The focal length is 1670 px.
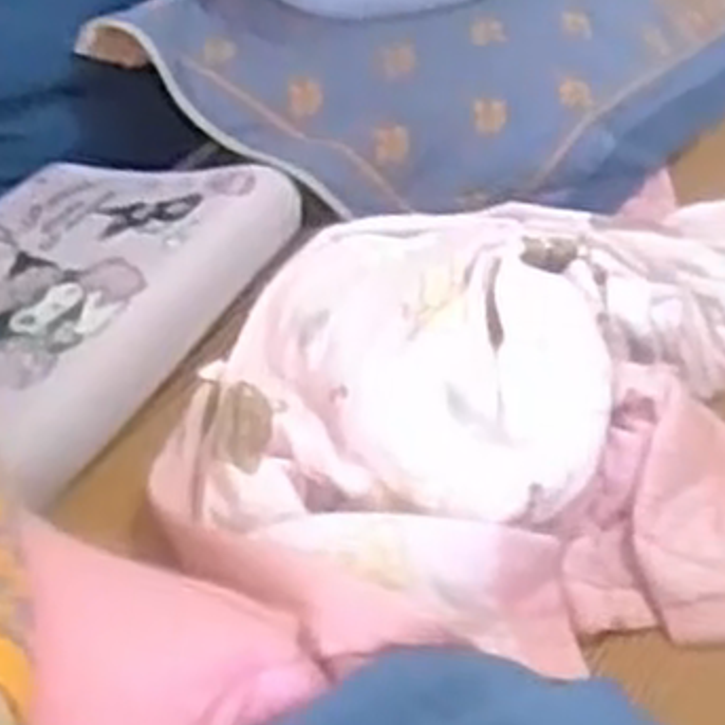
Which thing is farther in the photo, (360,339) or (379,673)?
(360,339)

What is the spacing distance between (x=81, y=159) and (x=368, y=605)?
0.60 m

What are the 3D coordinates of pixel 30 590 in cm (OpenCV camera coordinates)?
(-16.9, 11.7, 85.6)

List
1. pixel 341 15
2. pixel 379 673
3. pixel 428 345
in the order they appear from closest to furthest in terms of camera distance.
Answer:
1. pixel 379 673
2. pixel 428 345
3. pixel 341 15

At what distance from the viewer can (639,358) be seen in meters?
1.09

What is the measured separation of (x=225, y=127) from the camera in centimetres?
134.4

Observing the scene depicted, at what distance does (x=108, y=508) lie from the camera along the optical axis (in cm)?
106.2

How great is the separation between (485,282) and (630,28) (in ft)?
1.60

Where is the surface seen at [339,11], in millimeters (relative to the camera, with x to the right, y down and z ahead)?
(-19, -292, 1396)

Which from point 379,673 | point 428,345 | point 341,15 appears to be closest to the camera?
point 379,673

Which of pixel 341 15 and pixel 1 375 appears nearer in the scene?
pixel 1 375

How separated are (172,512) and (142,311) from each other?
0.631 feet

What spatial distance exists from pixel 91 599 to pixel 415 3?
2.303ft

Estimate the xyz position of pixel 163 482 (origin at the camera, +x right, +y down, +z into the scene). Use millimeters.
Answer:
(-124, 76, 1049)

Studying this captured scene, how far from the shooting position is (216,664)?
34.93 inches

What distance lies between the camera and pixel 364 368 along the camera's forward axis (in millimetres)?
1030

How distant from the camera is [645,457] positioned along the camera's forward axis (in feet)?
3.32

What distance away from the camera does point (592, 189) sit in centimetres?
134.1

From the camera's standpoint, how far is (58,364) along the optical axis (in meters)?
1.11

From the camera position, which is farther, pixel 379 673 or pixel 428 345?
pixel 428 345

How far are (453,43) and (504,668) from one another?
653mm

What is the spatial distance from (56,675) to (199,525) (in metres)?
0.19

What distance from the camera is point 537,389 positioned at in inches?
40.42
